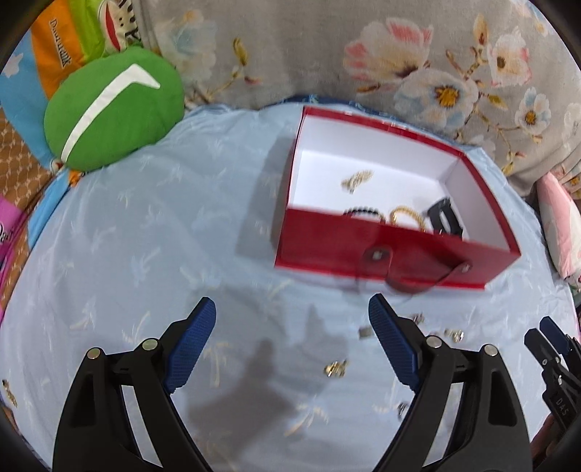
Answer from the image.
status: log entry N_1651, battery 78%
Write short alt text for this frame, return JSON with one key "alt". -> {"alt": "Open red box with a white interior and a few small items inside, on a light blue sheet with more small items scattered nearby"}
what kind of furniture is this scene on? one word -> bed
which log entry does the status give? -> The status gives log entry N_1651.
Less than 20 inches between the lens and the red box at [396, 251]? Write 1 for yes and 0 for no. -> 1
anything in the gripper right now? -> no, nothing held
